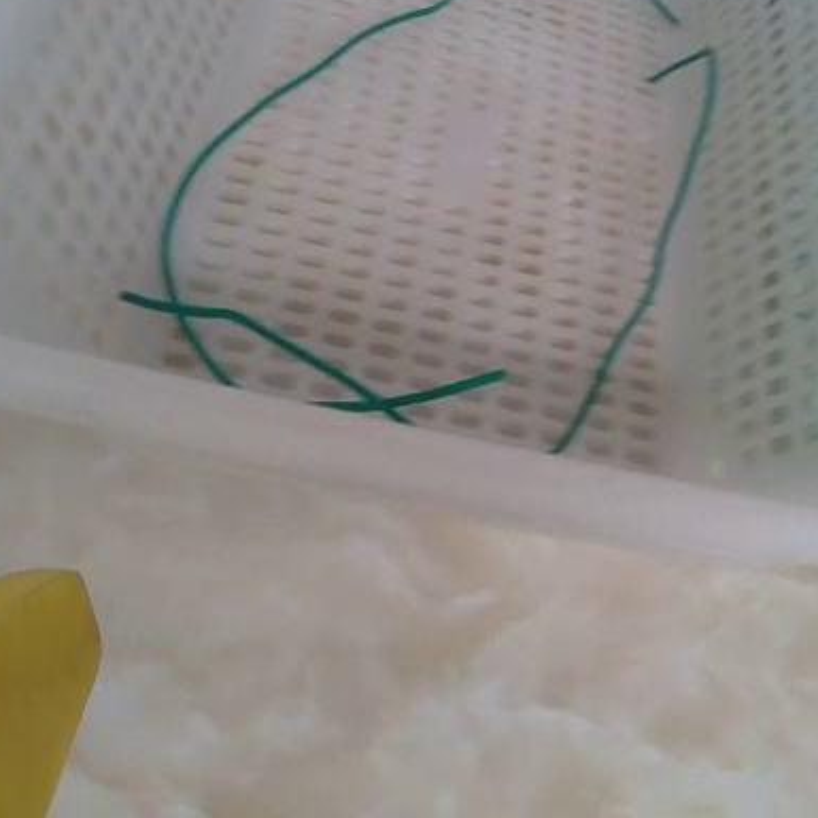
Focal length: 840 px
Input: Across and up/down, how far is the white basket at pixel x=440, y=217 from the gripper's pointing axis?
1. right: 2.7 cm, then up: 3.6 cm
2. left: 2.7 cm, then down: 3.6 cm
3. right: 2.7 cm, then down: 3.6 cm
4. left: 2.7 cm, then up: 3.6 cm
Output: 2
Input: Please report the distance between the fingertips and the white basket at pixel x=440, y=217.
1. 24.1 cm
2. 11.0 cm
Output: 1
